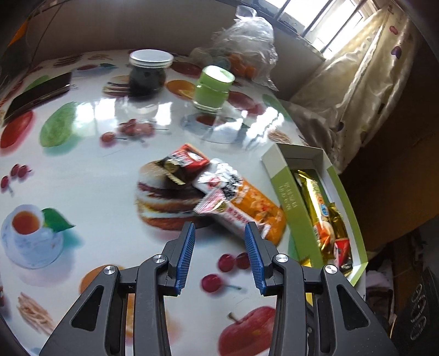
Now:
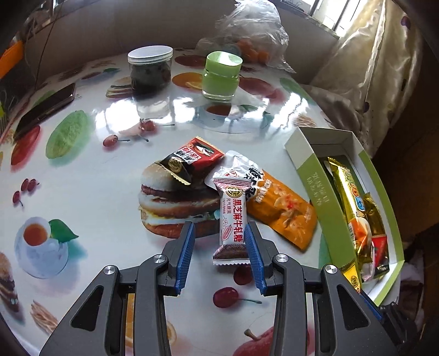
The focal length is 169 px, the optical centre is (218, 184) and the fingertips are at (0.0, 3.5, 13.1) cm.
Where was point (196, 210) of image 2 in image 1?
[186, 207]
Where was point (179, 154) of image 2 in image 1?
[173, 157]
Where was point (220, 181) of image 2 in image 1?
[207, 184]
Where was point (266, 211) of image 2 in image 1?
[244, 211]
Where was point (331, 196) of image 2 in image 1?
[300, 203]
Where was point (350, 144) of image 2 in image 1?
[320, 160]
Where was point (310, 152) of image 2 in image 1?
[283, 165]
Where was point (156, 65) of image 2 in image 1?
[155, 70]
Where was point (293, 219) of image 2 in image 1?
[266, 219]
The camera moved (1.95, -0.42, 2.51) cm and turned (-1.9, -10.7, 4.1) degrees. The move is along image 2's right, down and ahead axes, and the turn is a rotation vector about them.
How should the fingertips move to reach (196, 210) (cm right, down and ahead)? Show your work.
Match in image 1: (186, 207)
Lens distortion: small
Without the rotation = (186, 207) rotated by (1.9, 10.7, -4.1) degrees = (219, 202)
Shift in x = 219 - 196 = 23 px
Pixels from centre = 219 - 218 = 1 px
Depth = (focal length * move right - pixels from centre * move ahead) / shift = (169 * 1.95 - 1 * 2.51) / 23 = (329.55 - 2.51) / 23 = 327.04 / 23 = 14.2 cm
Right of the camera = (x - centre x) * depth / focal length = (196 - 218) * 14.2 / 169 = -1.8 cm
Down from the camera = (y - centre y) * depth / focal length = (210 - 184) * 14.2 / 169 = 2.2 cm
From the fingertips = (right, down, depth) - fingertips = (-1.8, 2.2, 14.2) - (0.0, 3.5, 13.1) = (-1.8, -1.3, 1.1) cm
Would closing now pinch that exact spot? maybe
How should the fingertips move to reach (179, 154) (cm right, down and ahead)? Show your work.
Match in image 1: (173, 157)
Lens distortion: small
Without the rotation = (173, 157) rotated by (1.9, 10.7, -4.1) degrees = (203, 154)
Shift in x = 203 - 179 = 24 px
Pixels from centre = 203 - 218 = -15 px
Depth = (focal length * move right - pixels from centre * move ahead) / shift = (169 * 1.95 - (-15) * 2.51) / 24 = (329.55 - (-37.65)) / 24 = 367.2 / 24 = 15.3 cm
Right of the camera = (x - centre x) * depth / focal length = (179 - 218) * 15.3 / 169 = -3.5 cm
Down from the camera = (y - centre y) * depth / focal length = (154 - 184) * 15.3 / 169 = -2.7 cm
From the fingertips = (right, down, depth) - fingertips = (-3.5, -2.7, 15.3) - (0.0, 3.5, 13.1) = (-3.5, -6.2, 2.2) cm
Would closing now pinch that exact spot? no
